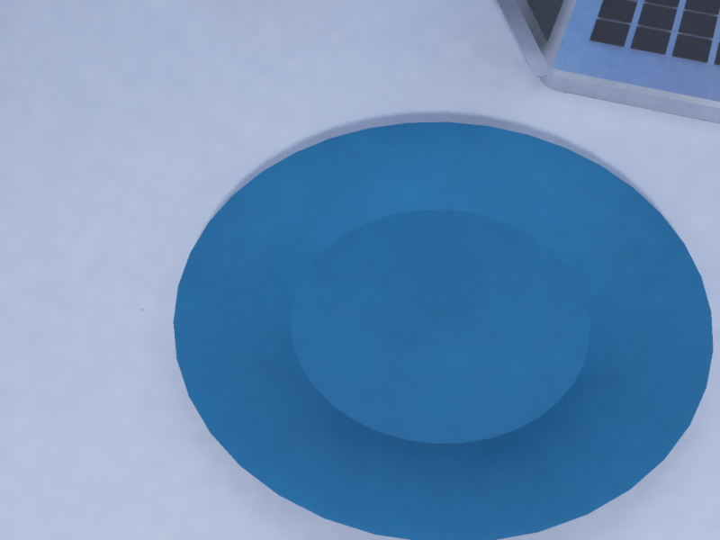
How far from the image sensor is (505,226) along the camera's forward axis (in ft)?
1.465

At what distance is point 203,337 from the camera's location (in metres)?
0.401

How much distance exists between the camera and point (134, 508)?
0.370m

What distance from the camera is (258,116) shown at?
1.640 ft

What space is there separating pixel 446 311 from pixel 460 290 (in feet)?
0.040

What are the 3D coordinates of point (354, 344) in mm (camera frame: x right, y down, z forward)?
(-2, 28, 409)

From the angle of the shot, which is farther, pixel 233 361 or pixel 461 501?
pixel 233 361

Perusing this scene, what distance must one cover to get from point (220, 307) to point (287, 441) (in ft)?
0.213

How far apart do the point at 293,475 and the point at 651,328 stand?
0.142 metres

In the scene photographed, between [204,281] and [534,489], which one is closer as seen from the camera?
[534,489]

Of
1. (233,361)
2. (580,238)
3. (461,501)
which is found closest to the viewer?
(461,501)

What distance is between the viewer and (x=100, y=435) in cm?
38.9

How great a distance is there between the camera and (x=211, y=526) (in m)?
0.365

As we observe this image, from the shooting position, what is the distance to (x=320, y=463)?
1.204 feet

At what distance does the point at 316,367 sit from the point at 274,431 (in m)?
0.036

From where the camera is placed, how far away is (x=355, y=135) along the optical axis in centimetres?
46.9

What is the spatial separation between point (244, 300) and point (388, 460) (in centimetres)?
8.8

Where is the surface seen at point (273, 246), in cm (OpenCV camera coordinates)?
(-3.4, -0.9, 43.4)

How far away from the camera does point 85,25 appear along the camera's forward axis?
1.796 feet

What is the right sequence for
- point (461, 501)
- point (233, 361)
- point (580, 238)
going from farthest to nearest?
point (580, 238), point (233, 361), point (461, 501)

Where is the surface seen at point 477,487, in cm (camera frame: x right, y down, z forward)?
(3.8, 7.1, 36.0)

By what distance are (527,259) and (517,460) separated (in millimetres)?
96
